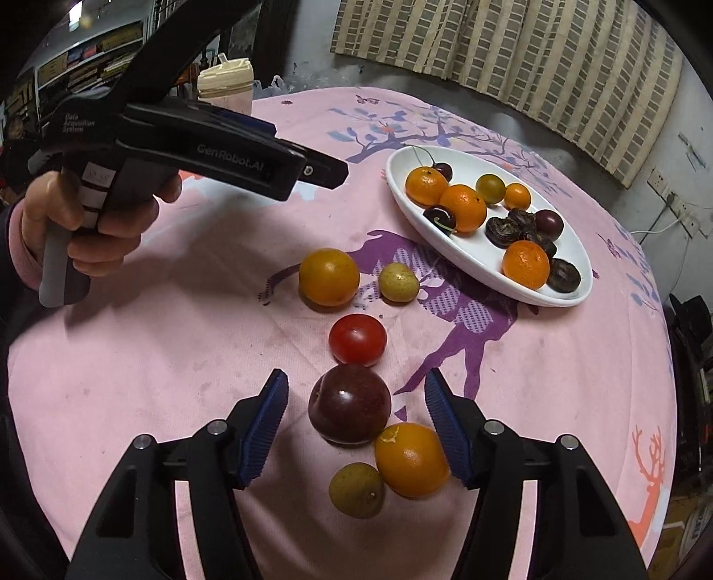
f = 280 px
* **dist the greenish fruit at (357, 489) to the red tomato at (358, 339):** 73 millimetres.
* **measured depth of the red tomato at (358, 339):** 140 millimetres.
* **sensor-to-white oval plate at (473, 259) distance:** 174 millimetres.
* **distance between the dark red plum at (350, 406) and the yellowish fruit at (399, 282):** 91 millimetres.
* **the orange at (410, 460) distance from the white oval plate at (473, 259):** 133 millimetres.
